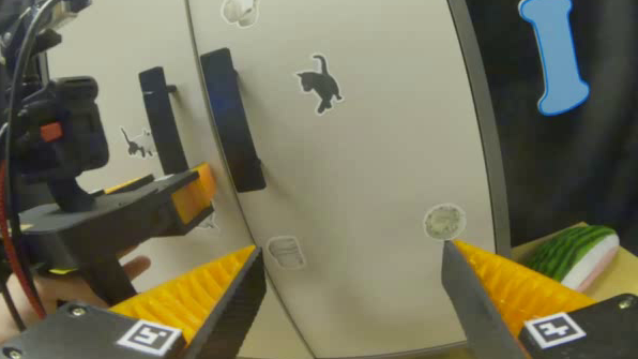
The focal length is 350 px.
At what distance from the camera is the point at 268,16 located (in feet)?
0.935

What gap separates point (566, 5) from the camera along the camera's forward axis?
1.632ft

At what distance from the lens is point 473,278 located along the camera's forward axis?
11.8 centimetres

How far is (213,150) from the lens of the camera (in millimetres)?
333

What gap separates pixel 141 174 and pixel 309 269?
22.3cm

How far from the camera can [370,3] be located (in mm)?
264

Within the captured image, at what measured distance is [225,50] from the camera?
0.885 feet

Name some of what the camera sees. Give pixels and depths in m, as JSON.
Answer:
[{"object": "watermelon-slice toy", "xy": [572, 253], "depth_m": 0.456}]

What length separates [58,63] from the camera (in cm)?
33.6

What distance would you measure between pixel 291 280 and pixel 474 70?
0.316m

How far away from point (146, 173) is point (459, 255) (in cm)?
33.9

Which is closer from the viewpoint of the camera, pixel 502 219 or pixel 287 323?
pixel 502 219

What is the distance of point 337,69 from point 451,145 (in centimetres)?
13.1

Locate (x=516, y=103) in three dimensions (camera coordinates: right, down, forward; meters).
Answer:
(0.413, -0.163, 0.611)

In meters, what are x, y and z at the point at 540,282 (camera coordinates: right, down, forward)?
(0.079, 0.049, 0.103)

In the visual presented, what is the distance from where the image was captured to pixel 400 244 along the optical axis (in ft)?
1.117

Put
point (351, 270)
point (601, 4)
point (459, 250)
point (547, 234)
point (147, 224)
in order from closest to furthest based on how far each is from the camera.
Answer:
point (459, 250) → point (147, 224) → point (351, 270) → point (601, 4) → point (547, 234)

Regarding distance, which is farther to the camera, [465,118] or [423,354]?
[423,354]
